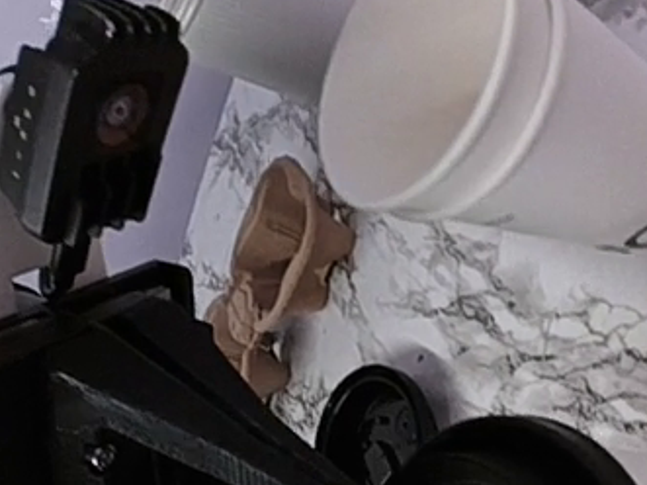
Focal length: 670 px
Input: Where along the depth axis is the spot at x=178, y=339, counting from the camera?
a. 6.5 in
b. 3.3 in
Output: a
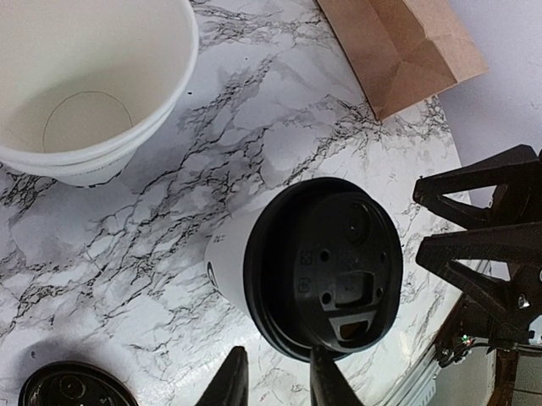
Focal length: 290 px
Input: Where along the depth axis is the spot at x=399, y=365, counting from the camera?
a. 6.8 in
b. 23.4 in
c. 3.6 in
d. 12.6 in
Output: d
